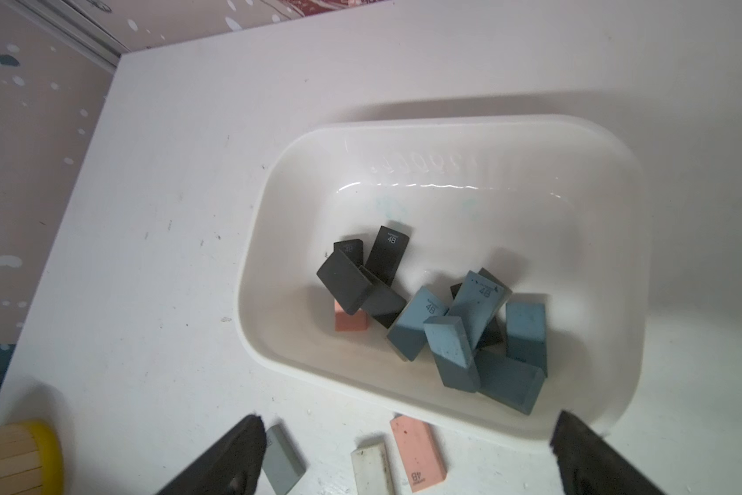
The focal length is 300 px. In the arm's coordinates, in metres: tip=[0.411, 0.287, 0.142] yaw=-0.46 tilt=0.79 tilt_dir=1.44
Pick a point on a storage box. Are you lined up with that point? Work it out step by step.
Storage box: at (266, 256)
Going straight down, the gripper lands at: (457, 391)
Error right in the picture ≈ -0.141 m
Error up in the picture ≈ 0.087 m
Picture right, in the arm's axes = (cos(yaw), sin(yaw)) = (cos(-0.46), sin(-0.46)) = (0.896, -0.444)
Picture up, in the arm's axes = (-sin(yaw), cos(yaw)) = (0.444, 0.896)
Move = error right × picture right + error up × picture up = -0.141 × (0.896, -0.444) + 0.087 × (0.444, 0.896) = (-0.088, 0.141) m
New position = tip + move = (0.411, 0.287) + (-0.088, 0.141) = (0.323, 0.428) m
Length of the move = √((-0.088)² + 0.141²) = 0.166 m
Lined up (within 0.02 m)? 0.166 ≥ 0.02, so no
